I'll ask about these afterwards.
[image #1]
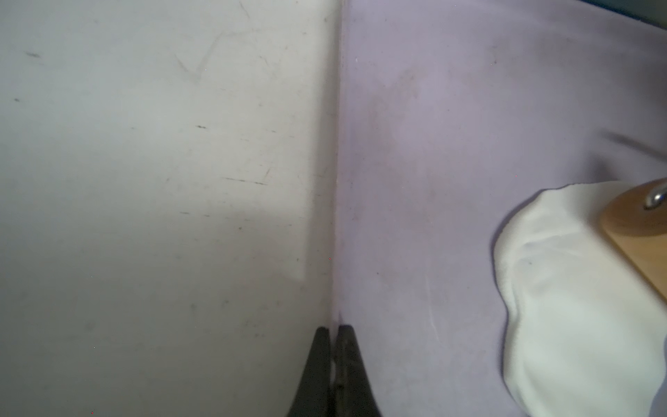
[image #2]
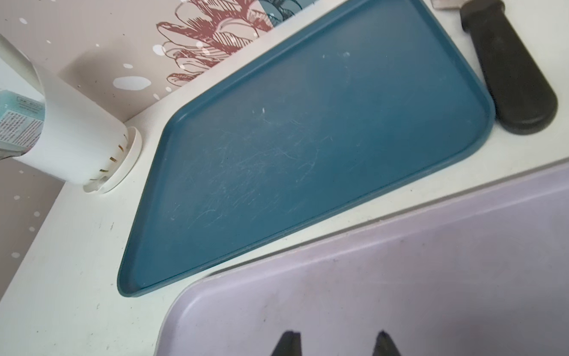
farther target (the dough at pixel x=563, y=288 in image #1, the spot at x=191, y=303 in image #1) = The dough at pixel x=563, y=288 in image #1.
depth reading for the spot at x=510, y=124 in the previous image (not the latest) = 12.6 cm.
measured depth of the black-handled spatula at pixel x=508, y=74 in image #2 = 17.6 cm.
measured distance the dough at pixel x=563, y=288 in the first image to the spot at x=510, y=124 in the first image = 8.3 cm.
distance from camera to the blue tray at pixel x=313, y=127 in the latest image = 28.3 cm.
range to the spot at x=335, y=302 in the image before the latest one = 10.0 cm.
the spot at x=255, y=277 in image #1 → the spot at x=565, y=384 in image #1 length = 15.3 cm.
